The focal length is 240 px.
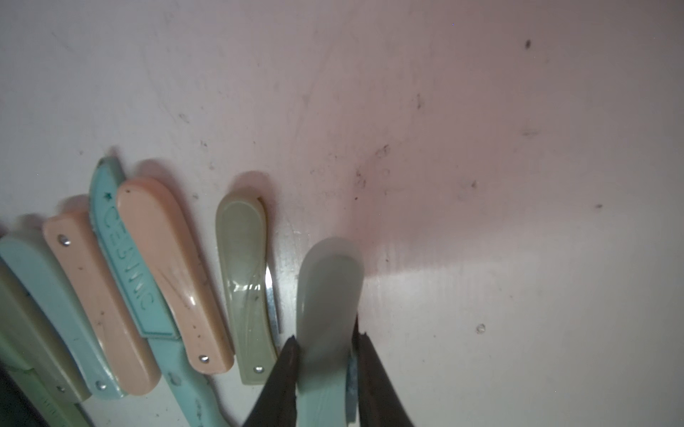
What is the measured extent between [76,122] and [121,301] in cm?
7.9

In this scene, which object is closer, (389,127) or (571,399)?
(389,127)

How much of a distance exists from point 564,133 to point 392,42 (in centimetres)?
7.8

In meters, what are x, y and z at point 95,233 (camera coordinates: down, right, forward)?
(0.008, -0.108, 0.109)

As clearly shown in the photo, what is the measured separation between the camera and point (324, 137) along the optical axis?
0.329 feet

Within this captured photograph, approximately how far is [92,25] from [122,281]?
10.1 centimetres

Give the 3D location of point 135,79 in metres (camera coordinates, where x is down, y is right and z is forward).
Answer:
(-0.051, -0.080, 0.097)

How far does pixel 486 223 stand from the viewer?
108 mm

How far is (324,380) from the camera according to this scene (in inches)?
3.37

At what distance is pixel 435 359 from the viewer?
132mm

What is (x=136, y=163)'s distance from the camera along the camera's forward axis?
0.349 feet

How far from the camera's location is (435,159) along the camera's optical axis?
0.101 m

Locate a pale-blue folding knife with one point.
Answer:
(325, 288)

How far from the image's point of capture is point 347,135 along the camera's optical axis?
0.327 ft

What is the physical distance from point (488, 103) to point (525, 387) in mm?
147

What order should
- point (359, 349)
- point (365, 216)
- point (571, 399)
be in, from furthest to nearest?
point (571, 399), point (365, 216), point (359, 349)

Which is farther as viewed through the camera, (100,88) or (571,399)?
(571,399)

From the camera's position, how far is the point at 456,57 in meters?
0.091
